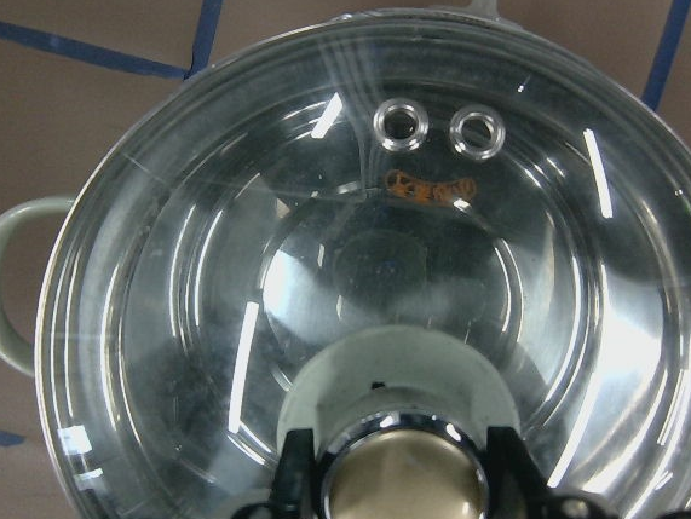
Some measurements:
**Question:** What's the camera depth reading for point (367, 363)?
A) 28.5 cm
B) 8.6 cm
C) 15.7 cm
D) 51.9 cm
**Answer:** C) 15.7 cm

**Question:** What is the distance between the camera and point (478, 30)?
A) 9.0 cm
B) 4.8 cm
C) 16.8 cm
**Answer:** C) 16.8 cm

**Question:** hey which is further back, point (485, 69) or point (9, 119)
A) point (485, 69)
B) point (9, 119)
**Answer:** B) point (9, 119)

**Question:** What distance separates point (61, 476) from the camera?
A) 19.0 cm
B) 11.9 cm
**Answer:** A) 19.0 cm

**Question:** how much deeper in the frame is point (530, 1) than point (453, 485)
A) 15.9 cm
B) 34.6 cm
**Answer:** A) 15.9 cm

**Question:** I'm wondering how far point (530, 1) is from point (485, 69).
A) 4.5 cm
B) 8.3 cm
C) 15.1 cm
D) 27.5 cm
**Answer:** C) 15.1 cm

